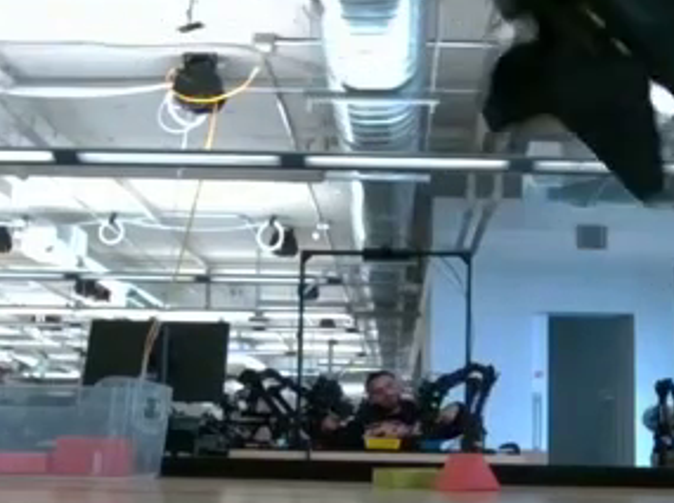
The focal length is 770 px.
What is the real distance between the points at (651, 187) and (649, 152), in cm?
1.5
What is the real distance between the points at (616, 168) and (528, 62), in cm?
6.2
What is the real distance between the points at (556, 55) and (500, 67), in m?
0.03
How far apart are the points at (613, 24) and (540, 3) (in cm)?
6.3
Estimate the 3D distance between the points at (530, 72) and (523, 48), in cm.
1.0
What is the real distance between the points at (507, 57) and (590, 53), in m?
0.04
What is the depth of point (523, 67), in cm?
33.5
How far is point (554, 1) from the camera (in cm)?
30.1
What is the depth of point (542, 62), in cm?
32.6
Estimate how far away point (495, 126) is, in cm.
37.0
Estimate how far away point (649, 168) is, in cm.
30.6
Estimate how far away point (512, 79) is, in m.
0.35
